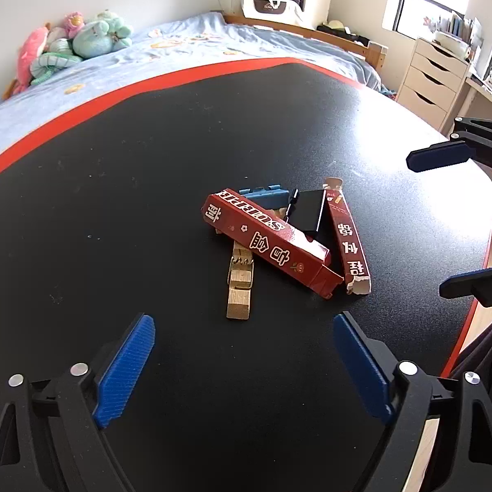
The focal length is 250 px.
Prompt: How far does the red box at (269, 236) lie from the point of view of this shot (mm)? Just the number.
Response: 143

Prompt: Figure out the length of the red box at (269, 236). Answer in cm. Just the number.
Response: 9

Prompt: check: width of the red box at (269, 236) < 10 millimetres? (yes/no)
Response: No

